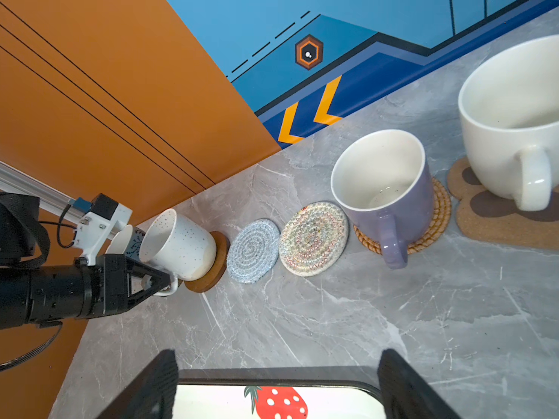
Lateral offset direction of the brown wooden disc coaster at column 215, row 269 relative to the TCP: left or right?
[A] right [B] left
[B] left
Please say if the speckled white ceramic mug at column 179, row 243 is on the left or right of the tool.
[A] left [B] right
[A] left
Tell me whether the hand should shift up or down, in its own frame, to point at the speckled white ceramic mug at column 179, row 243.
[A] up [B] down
[B] down
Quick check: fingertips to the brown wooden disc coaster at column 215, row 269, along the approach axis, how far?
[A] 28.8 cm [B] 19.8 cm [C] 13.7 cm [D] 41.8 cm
[A] 28.8 cm
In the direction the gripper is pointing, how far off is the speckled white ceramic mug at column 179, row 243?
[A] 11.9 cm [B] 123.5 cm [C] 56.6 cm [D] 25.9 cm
[D] 25.9 cm
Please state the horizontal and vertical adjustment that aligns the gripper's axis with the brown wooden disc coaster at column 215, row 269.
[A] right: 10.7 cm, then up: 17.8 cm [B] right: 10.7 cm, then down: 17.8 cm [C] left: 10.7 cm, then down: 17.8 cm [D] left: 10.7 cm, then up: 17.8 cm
[C] left: 10.7 cm, then down: 17.8 cm
